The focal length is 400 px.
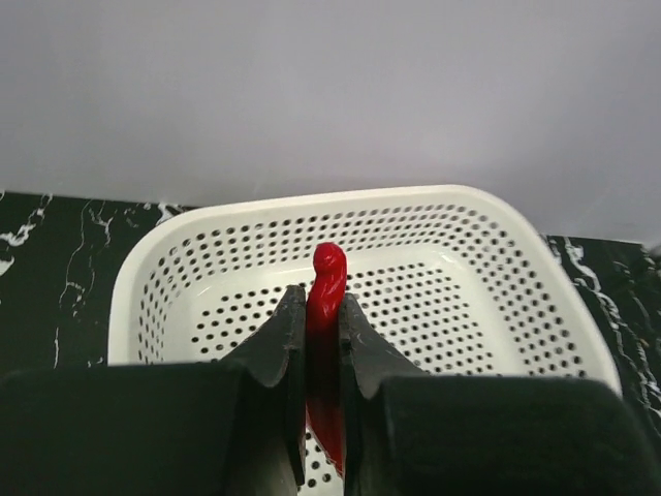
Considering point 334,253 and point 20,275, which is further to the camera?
point 20,275

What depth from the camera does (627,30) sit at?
0.276 metres

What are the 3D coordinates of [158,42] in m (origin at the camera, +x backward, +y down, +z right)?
(-0.261, -0.137, -0.114)

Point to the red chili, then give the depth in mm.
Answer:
[326,279], 130 mm

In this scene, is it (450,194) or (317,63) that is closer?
(317,63)

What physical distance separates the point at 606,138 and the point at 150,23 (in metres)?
0.386

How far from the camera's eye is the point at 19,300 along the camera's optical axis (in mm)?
319

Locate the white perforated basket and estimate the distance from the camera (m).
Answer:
[465,269], 0.423 m

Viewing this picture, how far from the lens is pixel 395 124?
33.5cm

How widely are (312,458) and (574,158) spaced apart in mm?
360

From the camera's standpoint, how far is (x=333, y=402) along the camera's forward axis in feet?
0.392

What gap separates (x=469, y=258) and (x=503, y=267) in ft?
0.114

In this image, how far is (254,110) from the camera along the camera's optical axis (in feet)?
1.026

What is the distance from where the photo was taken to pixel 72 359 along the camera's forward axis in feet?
1.005

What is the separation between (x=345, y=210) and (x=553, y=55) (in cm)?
19.2

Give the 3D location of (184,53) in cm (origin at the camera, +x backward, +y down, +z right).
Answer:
(-26.8, -13.4, -9.9)

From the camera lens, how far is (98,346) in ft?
1.035

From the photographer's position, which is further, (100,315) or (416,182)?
(416,182)

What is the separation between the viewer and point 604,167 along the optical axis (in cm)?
40.1
